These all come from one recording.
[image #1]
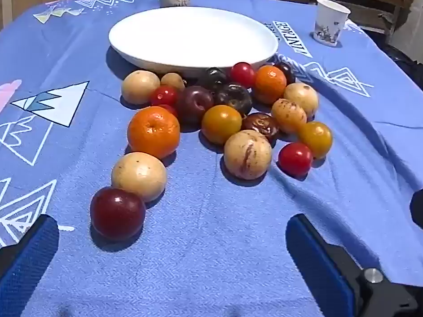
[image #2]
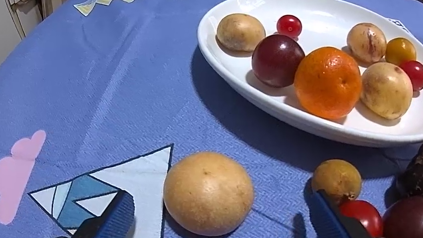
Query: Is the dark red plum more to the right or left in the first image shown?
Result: Left
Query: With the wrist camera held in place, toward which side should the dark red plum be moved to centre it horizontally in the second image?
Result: Left
